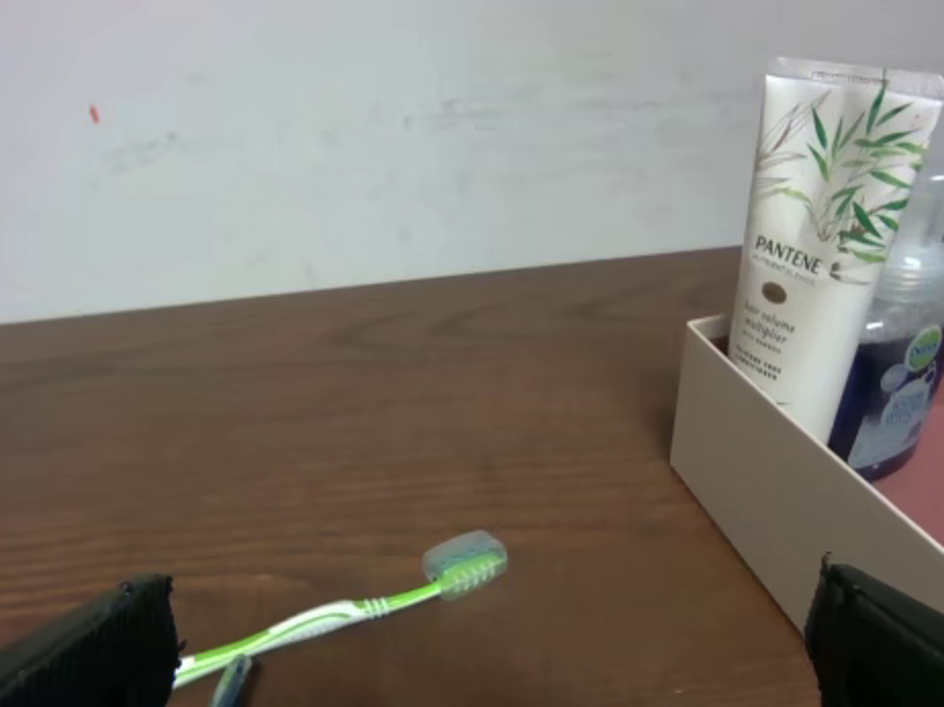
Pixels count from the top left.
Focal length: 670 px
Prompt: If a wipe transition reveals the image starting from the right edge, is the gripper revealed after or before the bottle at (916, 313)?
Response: After.

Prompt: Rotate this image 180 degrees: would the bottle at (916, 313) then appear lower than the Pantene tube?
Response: No.

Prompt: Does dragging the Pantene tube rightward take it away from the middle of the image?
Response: Yes.

